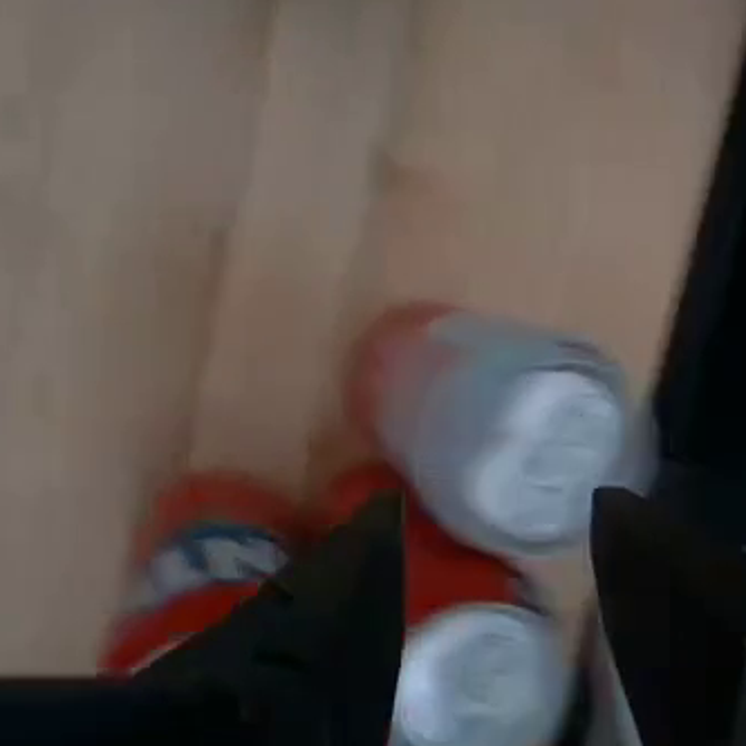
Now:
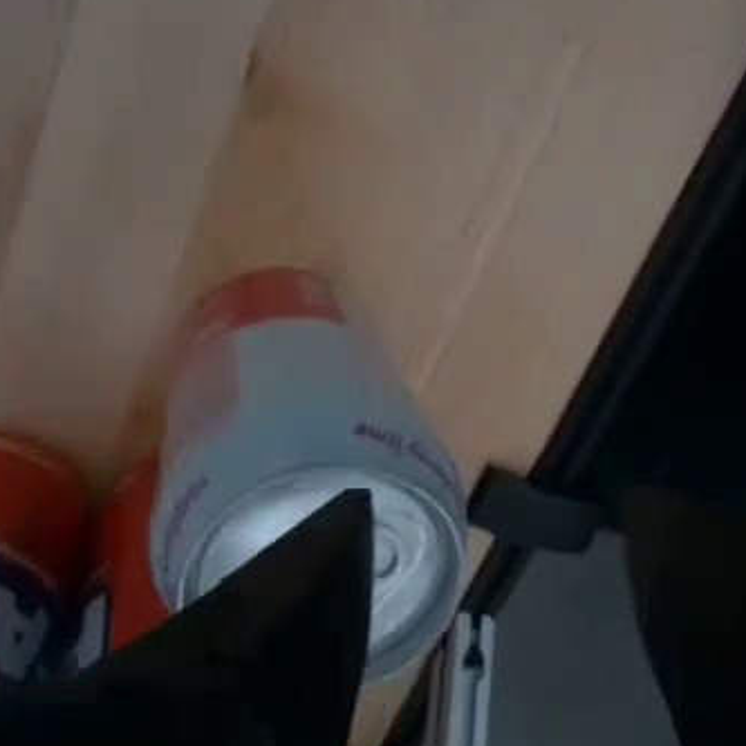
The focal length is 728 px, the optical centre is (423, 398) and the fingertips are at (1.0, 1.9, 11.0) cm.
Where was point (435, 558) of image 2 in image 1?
[618, 439]
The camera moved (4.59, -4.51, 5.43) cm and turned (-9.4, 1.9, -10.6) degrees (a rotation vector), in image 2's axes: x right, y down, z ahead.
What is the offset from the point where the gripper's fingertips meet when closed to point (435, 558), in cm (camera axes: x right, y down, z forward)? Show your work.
Match in image 1: (618, 439)
Lens distortion: small
Corrected for the turn = (618, 439) rotated by (9.4, -1.9, 10.6) degrees = (593, 353)
Parallax in y = 353 - 558 = -205 px
Pixels from centre = 353 - 398 = -45 px
Depth = (focal length * move down - pixels from centre * move ahead) / parallax = (728 * (-4.51) - (-45) * 5.43) / (-205) = (-3283.28 - (-244.35)) / (-205) = -3038.93 / (-205) = 14.8 cm
Right of the camera = (x - centre x) * depth / focal length = (435 - 423) * 14.8 / 728 = 0.2 cm
Down from the camera = (y - centre y) * depth / focal length = (558 - 398) * 14.8 / 728 = 3.3 cm
Offset = (right, down, depth) - fingertips = (0.2, 3.3, 14.8) - (1.0, 1.9, 11.0) = (-0.8, 1.4, 3.8) cm
If I closed now, would that point be between the fingertips? no
